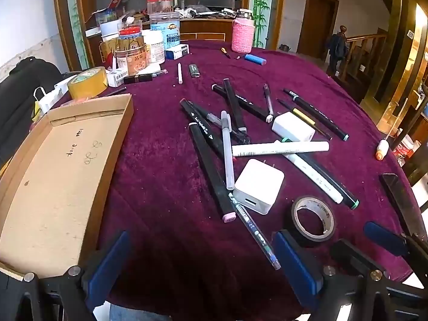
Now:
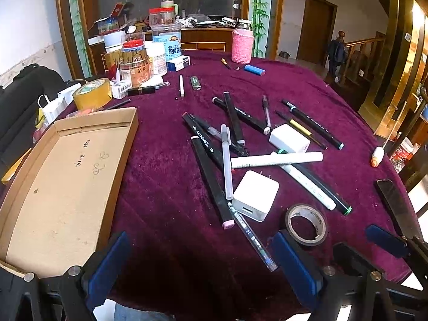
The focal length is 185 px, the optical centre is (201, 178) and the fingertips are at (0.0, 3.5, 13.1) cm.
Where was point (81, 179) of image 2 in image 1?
[73, 169]
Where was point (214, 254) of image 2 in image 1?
[211, 250]
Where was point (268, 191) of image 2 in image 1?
[273, 181]
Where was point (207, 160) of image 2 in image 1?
[205, 148]
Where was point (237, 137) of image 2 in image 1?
[238, 124]
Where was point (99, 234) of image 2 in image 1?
[87, 228]
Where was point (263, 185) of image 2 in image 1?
[267, 175]
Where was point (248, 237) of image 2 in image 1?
[251, 231]
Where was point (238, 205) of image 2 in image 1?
[240, 196]
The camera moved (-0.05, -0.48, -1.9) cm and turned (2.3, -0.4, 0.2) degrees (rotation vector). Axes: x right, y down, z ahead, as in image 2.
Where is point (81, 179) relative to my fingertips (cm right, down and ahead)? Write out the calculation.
Match in image 1: (73, 169)
Lens distortion: too large to triangulate
Depth by eye ≈ 23.6 cm
Right of the camera ≈ -18.0 cm
Down from the camera ≈ 0.1 cm
Offset = (right, down, depth) − fingertips = (-18.0, 0.1, 23.6) − (0.0, 3.5, 13.1) = (-18.0, -3.4, 10.5) cm
Between the fingers? no
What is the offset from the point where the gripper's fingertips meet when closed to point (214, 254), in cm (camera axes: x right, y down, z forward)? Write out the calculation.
Match in image 1: (211, 250)
Lens distortion: small
With the camera's turn undone = (211, 250) rotated by (-2.3, 0.4, -0.2) degrees = (213, 259)
Disparity in y = 259 − 254 = 5 px, too small to triangulate
Depth by eye ≈ 18.1 cm
Right of the camera ≈ 1.4 cm
Down from the camera ≈ 7.9 cm
Offset = (right, down, depth) − fingertips = (1.4, 7.9, 18.1) − (0.0, 3.5, 13.1) = (1.4, 4.4, 5.0) cm
Between the fingers? no
